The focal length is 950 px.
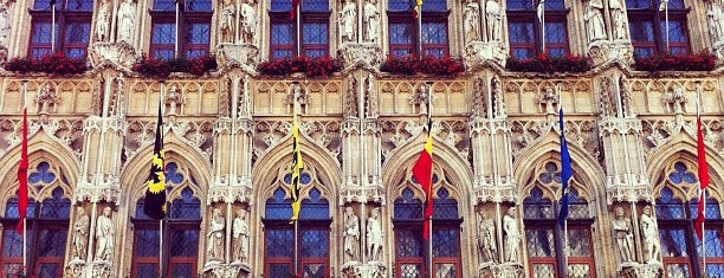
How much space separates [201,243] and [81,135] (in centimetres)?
342

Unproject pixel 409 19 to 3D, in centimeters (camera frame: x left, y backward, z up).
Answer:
(-106, -2103, 265)

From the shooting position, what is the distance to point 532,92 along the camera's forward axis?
19.8 meters

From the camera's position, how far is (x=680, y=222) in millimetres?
18953

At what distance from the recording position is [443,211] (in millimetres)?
19109

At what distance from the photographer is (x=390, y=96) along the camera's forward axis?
65.1 feet

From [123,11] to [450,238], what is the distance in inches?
327

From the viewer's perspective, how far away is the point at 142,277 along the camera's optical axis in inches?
722

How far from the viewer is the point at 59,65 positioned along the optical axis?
64.1ft

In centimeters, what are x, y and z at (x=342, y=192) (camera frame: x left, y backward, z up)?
(38, -1852, -104)

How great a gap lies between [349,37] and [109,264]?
262 inches

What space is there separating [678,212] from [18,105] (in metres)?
13.6

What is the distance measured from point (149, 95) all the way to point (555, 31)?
29.2 feet

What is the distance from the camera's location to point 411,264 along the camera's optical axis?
18.5 metres

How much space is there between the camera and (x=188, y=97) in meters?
19.7

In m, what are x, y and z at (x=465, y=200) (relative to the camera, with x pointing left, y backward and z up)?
(-2.07, -18.95, -1.23)

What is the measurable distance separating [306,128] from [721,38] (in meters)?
8.96

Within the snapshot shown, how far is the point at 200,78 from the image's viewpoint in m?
19.7
